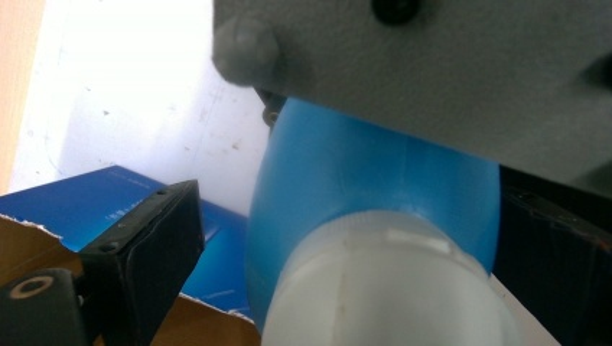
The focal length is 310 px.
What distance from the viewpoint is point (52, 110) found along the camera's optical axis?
0.37 m

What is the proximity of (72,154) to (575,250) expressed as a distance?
0.46 meters

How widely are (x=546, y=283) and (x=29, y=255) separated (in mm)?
389

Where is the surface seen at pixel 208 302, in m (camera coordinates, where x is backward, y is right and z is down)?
(-0.226, -0.071, 0.093)

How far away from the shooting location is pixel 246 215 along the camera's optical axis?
382mm

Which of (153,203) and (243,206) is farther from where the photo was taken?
(243,206)

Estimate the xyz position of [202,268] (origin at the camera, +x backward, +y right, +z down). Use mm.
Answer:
(-258, -86, 79)

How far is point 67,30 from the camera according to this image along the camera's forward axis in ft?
1.13

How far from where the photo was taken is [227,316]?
1.150 ft

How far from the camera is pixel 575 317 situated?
0.207 feet

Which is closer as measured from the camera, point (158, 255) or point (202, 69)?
point (158, 255)

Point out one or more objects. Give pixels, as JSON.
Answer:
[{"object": "white cap", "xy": [390, 287]}]

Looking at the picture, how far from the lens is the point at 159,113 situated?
36.0cm

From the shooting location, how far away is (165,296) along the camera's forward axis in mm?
77

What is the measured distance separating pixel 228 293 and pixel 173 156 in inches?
7.75

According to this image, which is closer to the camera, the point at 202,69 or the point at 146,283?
the point at 146,283

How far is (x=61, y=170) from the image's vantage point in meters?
0.38

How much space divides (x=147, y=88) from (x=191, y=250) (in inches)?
12.69
